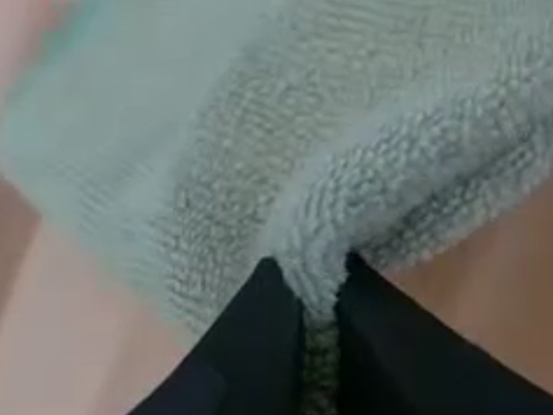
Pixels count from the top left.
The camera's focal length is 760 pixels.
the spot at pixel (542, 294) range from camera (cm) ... 17.5
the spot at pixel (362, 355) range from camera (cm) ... 8.0
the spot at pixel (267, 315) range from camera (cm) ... 8.5
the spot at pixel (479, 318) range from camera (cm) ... 18.0
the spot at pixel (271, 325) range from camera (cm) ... 8.3
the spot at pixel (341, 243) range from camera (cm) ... 9.9
